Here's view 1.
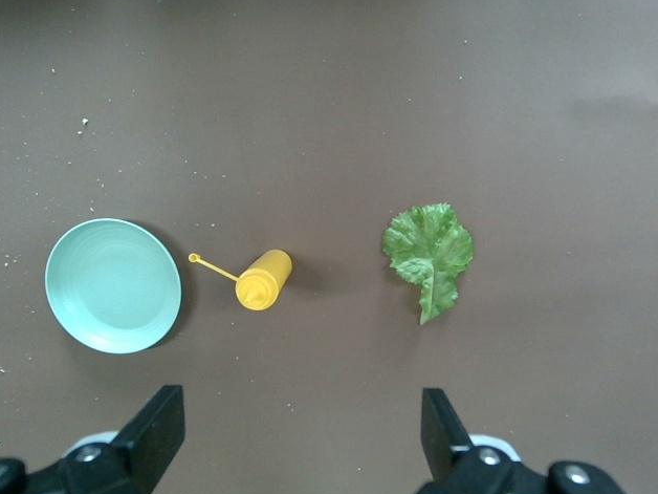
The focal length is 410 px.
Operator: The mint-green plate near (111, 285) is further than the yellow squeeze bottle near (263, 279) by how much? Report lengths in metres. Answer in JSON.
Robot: {"estimate_m": 0.157}
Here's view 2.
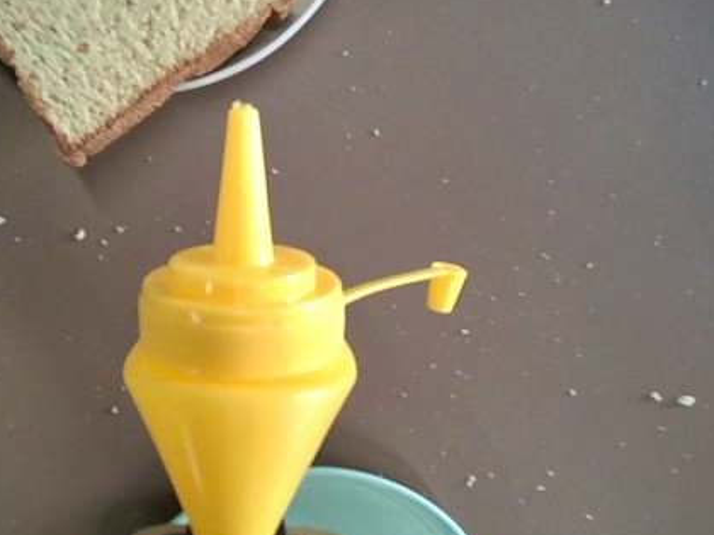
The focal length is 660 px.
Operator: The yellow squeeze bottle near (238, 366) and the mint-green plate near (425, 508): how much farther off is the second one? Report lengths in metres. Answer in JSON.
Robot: {"estimate_m": 0.218}
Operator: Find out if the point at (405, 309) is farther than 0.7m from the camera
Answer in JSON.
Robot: {"estimate": false}
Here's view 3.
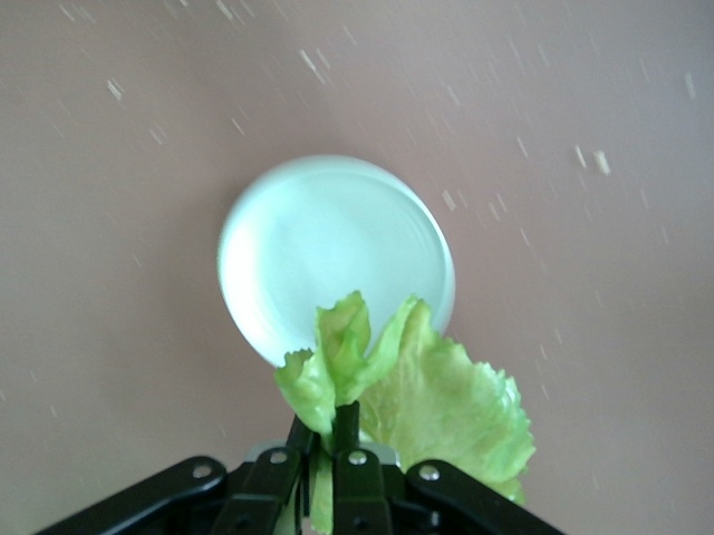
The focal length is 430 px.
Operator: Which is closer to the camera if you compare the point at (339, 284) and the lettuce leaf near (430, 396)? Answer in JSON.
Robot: {"estimate": "lettuce leaf near (430, 396)"}
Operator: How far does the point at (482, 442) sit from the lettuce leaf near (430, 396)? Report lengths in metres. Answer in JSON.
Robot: {"estimate_m": 0.024}
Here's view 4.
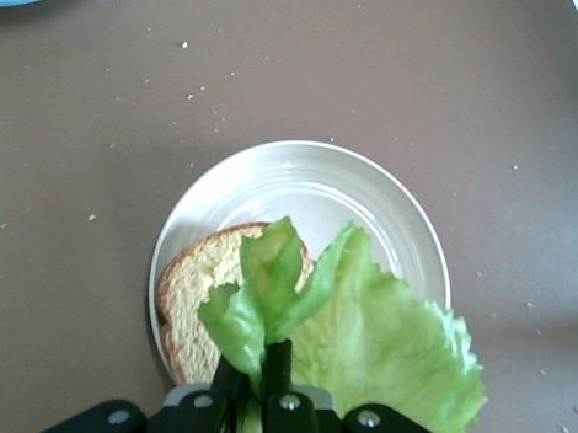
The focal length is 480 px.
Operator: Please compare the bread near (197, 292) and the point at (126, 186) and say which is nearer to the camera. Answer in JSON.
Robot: {"estimate": "bread near (197, 292)"}
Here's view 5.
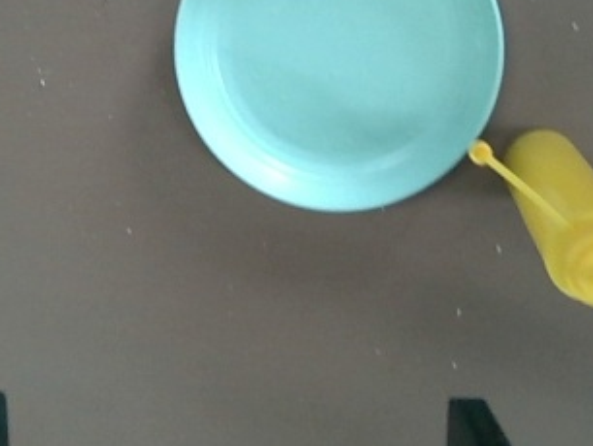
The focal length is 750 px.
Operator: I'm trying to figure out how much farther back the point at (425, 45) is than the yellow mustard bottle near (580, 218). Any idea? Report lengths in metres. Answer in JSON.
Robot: {"estimate_m": 0.099}
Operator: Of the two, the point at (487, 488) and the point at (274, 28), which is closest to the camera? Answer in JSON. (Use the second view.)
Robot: {"estimate": "point at (274, 28)"}
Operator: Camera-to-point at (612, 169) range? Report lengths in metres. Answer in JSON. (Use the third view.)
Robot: {"estimate_m": 0.343}
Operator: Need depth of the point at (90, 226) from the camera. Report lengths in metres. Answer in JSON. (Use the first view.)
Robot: {"estimate_m": 0.568}
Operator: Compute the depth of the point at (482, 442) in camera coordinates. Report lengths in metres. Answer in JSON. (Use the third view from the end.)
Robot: {"estimate_m": 0.148}
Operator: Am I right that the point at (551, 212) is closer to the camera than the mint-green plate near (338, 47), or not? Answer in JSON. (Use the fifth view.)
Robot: {"estimate": true}
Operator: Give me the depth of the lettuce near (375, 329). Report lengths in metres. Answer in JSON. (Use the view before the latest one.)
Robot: {"estimate_m": 0.152}
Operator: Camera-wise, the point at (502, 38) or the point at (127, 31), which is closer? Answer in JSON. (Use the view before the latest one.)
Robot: {"estimate": "point at (127, 31)"}
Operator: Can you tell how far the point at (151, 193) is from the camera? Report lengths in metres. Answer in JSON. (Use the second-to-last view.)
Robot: {"estimate_m": 0.326}
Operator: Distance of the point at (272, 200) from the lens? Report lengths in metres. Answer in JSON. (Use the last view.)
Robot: {"estimate_m": 0.514}
